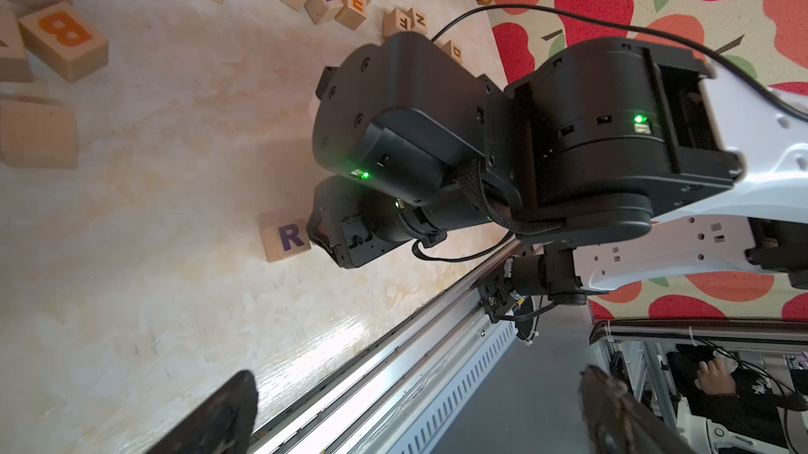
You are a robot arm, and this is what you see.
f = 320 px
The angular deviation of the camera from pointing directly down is 43°.
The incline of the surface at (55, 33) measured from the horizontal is 3°.
